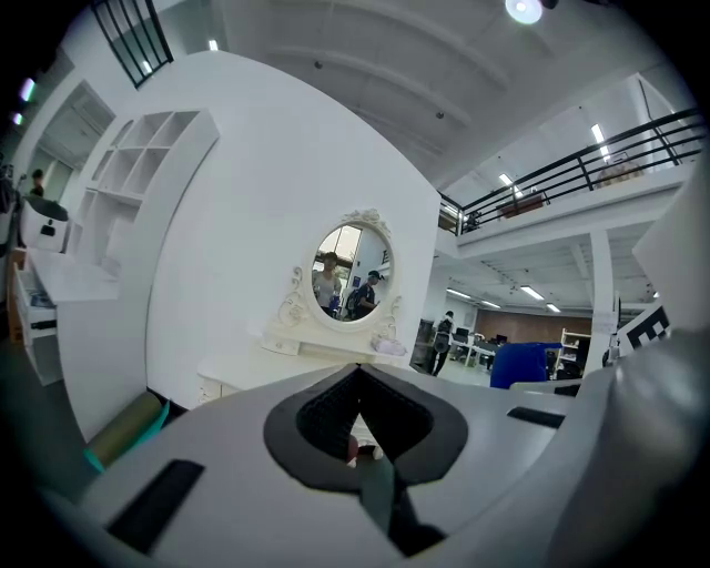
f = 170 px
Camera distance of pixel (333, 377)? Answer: 8.5 centimetres
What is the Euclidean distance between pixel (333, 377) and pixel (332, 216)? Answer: 88.2 centimetres
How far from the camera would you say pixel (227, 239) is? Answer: 72.5 centimetres
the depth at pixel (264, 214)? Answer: 77.5 centimetres
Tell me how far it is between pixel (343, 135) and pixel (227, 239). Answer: 97.2 centimetres
